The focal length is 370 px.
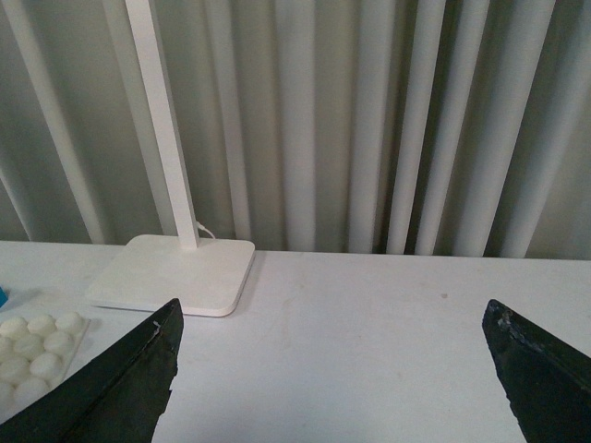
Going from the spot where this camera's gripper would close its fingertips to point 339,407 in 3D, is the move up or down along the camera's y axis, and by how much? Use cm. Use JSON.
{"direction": "down", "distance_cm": 15.4}

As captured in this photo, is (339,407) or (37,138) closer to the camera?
(339,407)

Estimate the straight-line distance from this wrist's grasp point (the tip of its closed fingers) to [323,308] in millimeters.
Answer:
383

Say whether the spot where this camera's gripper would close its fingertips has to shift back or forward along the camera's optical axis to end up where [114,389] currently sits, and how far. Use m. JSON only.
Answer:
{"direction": "back", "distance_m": 0.032}

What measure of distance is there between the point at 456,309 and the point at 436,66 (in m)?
0.318

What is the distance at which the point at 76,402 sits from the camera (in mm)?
64

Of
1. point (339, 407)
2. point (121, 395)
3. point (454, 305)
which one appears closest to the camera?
point (121, 395)

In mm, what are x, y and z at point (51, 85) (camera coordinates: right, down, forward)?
(-351, -202, 523)

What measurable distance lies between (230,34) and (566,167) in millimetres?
507

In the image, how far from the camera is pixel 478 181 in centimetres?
52.6

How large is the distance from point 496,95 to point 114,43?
0.508 meters

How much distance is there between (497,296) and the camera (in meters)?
0.491

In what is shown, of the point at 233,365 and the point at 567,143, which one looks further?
the point at 567,143

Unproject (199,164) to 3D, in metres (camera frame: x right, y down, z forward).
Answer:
(-0.155, -0.098, 0.589)

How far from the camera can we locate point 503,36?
1.458 ft

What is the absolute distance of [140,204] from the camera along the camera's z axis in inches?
24.95

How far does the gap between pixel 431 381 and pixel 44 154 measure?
0.651 metres

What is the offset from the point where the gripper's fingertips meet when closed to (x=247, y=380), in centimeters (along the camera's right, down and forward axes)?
(-5.9, 13.9, 28.3)

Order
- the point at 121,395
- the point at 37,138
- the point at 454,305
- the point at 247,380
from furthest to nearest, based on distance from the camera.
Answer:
the point at 37,138
the point at 454,305
the point at 247,380
the point at 121,395

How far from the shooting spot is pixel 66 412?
62mm

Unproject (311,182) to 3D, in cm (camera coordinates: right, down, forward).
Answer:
(2.4, -6.7, 56.2)

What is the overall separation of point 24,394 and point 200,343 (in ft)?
0.555

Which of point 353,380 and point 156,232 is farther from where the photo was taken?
point 156,232

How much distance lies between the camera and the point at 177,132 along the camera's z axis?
0.459 metres

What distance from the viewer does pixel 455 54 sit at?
1.484 ft

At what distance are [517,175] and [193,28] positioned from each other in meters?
0.501

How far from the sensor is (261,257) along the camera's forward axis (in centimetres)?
57.8
